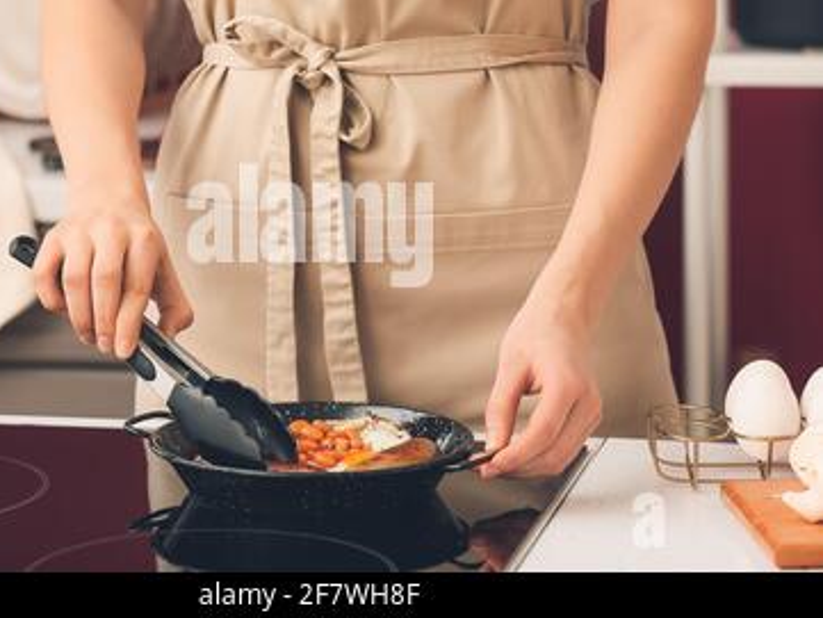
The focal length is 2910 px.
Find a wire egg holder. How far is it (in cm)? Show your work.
Pixel: (698, 441)
Edges: (648, 434), (778, 459)
Span in the image = √((778 - 648)² + (459 - 434)²) = 132 px
Real span ≈ 8.6 cm
Depth = focal length · real span / span in the image = 2910 · 8.6 / 132 = 189.6 cm
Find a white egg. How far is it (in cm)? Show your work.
Pixel: (764, 409)
Edges: (755, 363), (776, 461)
Span in the image = √((776 - 755)² + (461 - 363)²) = 100 px
Real span ≈ 6.5 cm
Depth = focal length · real span / span in the image = 2910 · 6.5 / 100 = 189.2 cm
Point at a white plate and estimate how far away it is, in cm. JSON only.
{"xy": [5, 7], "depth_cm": 349.3}
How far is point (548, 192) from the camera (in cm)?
223.4
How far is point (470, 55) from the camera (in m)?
2.230
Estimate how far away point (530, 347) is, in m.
1.860
